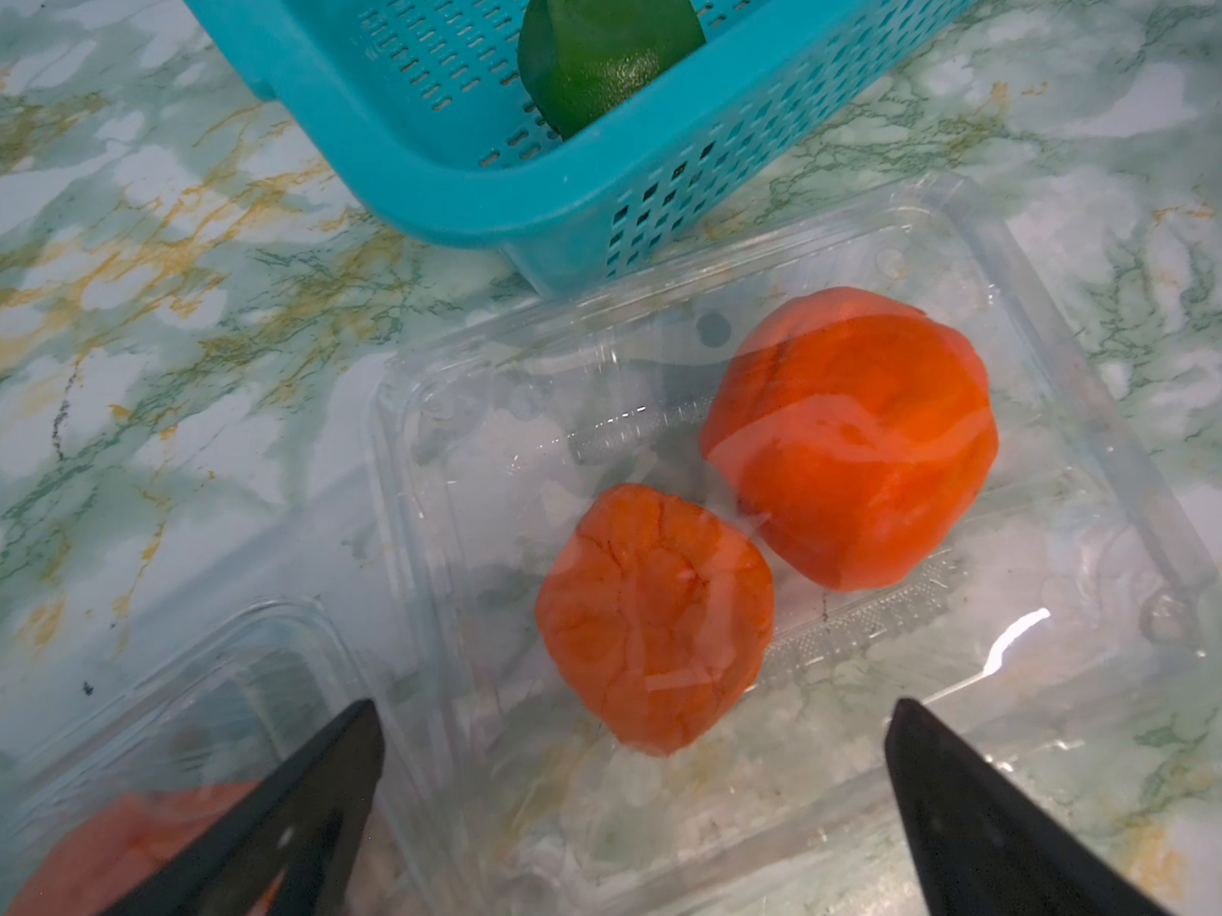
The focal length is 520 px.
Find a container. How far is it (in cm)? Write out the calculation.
Position in the image: (1042, 621)
Edges: (428, 677), (1132, 436)
Span in the image = sqrt((1132 - 428)**2 + (677 - 436)**2) = 744 px
Actual span ~ 26.2 cm
Distance from the camera = focal length * actual span / span in the image = 520 * 26.2 / 744 = 18.3 cm
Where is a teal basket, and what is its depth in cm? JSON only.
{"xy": [395, 78], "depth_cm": 23.5}
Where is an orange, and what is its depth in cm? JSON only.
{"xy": [847, 434], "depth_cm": 12.3}
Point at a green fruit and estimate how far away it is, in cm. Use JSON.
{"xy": [595, 49], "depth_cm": 16.1}
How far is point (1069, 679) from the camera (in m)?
0.168
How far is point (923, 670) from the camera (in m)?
0.169
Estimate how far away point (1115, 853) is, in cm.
15.5
